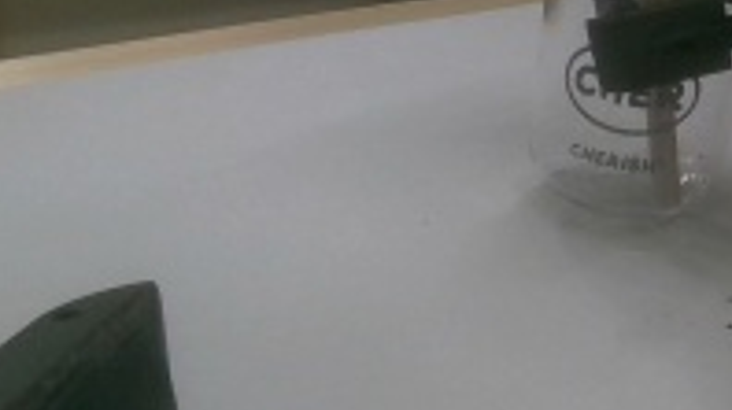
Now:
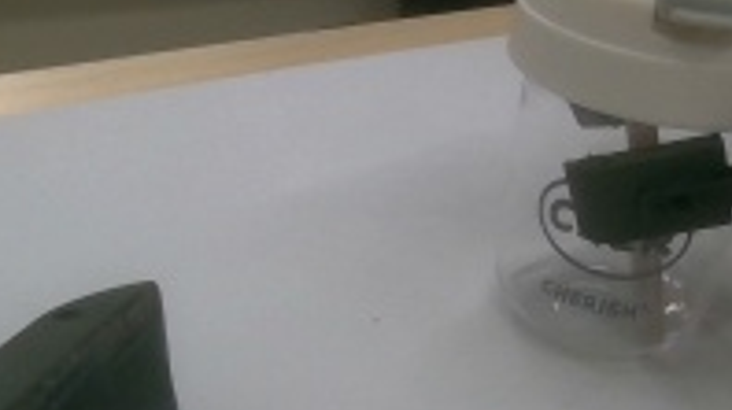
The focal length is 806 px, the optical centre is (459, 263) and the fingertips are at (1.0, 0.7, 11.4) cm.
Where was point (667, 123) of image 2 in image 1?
out of view
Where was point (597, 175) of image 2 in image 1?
[613, 26]
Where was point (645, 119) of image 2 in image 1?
out of view
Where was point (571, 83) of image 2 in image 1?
out of view
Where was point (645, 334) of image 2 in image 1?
[662, 189]
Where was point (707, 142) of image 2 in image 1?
out of view
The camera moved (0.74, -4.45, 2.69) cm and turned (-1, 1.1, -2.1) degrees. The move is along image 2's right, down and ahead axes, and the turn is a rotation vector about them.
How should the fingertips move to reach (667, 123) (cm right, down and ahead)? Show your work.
Match in image 1: out of view, so can't triangulate
Estimated depth ≈ 19.0 cm
Right of the camera = (x − centre x) × depth ÷ focal length = (667 − 459) × 19.0 ÷ 806 = 4.9 cm
Down from the camera = (y − centre y) × depth ÷ focal length = (123 − 263) × 19.0 ÷ 806 = -3.3 cm
From the fingertips = (right, down, depth) − fingertips = (4.9, -3.3, 19.0) − (1.0, 0.7, 11.4) = (3.9, -4.0, 7.6) cm
Is that point where the fingertips would close? no
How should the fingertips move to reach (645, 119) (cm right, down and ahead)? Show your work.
Match in image 1: out of view, so can't triangulate
Estimated depth ≈ 19.0 cm
Right of the camera = (x − centre x) × depth ÷ focal length = (645 − 459) × 19.0 ÷ 806 = 4.4 cm
Down from the camera = (y − centre y) × depth ÷ focal length = (119 − 263) × 19.0 ÷ 806 = -3.4 cm
From the fingertips = (right, down, depth) − fingertips = (4.4, -3.4, 19.0) − (1.0, 0.7, 11.4) = (3.4, -4.1, 7.6) cm
Is that point where the fingertips would close? no
